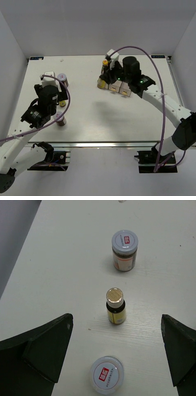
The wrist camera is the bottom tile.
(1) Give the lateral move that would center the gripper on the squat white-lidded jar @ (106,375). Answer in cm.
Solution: Left: 2.1 cm
